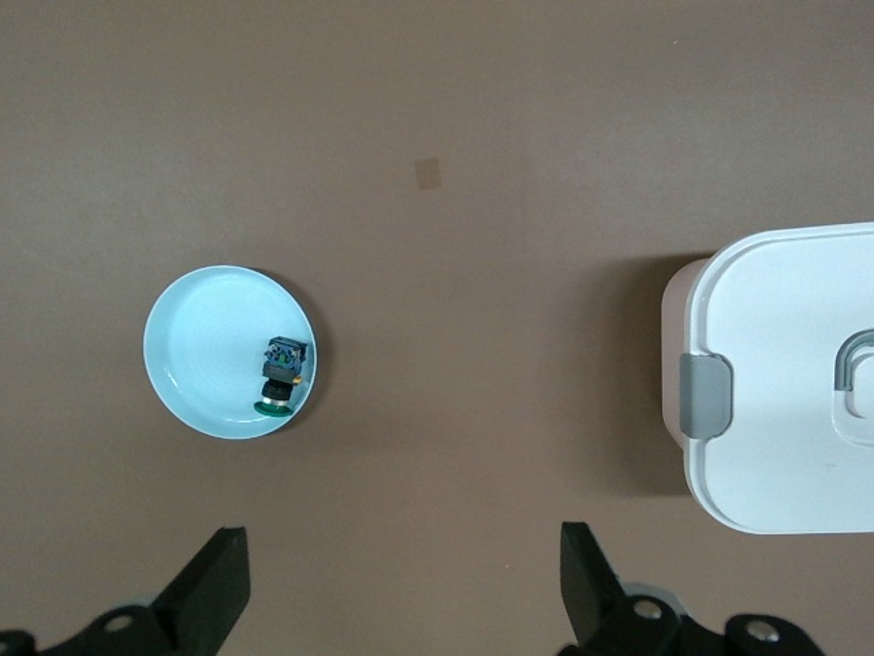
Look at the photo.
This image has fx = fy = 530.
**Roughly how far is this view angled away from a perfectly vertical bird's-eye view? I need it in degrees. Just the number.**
9

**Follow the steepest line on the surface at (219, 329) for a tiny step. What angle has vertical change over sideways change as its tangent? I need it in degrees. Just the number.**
2

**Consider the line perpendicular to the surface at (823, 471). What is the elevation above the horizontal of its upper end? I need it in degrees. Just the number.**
87

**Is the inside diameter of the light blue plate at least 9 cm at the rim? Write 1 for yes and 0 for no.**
1

